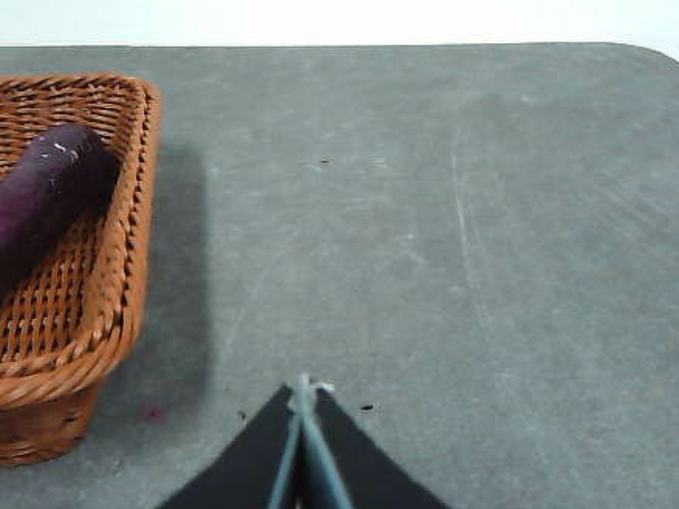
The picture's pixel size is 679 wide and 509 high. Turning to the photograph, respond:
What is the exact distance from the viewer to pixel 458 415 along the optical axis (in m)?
0.286

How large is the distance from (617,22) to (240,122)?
1.403ft

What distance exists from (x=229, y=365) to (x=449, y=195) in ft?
0.675

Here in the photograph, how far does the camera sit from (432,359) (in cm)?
31.3

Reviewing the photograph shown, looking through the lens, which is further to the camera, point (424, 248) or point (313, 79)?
point (313, 79)

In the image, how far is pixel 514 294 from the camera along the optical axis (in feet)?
1.180

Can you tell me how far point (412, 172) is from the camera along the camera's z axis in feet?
1.547

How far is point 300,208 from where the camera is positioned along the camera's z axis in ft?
1.375

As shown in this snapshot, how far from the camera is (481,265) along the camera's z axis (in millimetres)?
382

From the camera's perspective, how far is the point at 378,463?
9.6cm

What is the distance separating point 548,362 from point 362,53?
1.498 ft

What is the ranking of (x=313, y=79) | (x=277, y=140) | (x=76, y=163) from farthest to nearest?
(x=313, y=79) > (x=277, y=140) > (x=76, y=163)

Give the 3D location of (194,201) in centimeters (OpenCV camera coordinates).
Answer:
(-8.8, -3.2, 41.7)

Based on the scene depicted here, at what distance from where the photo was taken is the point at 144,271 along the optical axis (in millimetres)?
275

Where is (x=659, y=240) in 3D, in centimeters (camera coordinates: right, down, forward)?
(18.5, -0.8, 41.4)

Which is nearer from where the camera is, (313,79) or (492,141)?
(492,141)

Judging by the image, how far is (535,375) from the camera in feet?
1.017

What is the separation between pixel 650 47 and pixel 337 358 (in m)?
0.599

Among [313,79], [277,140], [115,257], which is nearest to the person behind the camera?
[115,257]

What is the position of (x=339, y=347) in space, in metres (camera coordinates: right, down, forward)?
(0.000, 0.042, 0.316)

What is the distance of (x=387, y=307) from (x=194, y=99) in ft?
1.001

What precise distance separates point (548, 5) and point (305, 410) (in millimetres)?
690

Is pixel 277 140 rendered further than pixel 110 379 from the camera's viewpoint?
Yes
